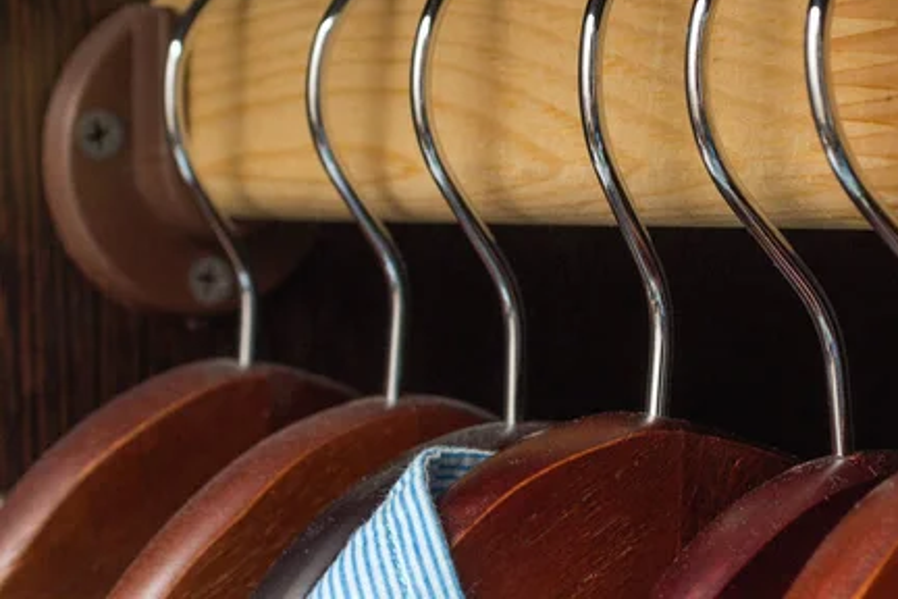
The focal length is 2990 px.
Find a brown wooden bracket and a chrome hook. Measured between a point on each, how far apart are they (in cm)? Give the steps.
Brown wooden bracket: pixel (140, 179), depth ≈ 43.0 cm
Chrome hook: pixel (844, 152), depth ≈ 31.4 cm
Gap across the image ≈ 9.3 cm
Depth gap = 43.0 - 31.4 = 11.6 cm
Total distance = √(gap across the image² + depth gap²) = √(9.3² + 11.6²) = 14.9 cm
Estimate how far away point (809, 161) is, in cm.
32.6
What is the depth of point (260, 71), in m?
0.396
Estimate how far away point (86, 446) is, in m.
0.383
